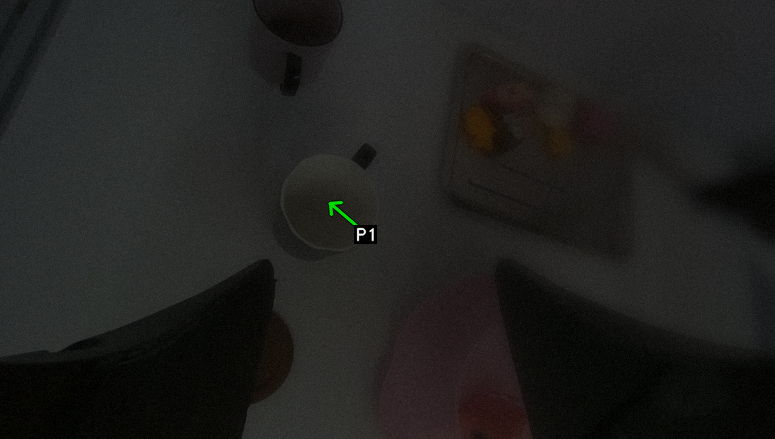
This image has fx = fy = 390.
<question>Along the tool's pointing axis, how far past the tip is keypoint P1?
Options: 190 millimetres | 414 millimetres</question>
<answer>190 millimetres</answer>
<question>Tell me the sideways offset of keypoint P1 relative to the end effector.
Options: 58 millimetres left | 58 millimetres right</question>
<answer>58 millimetres left</answer>
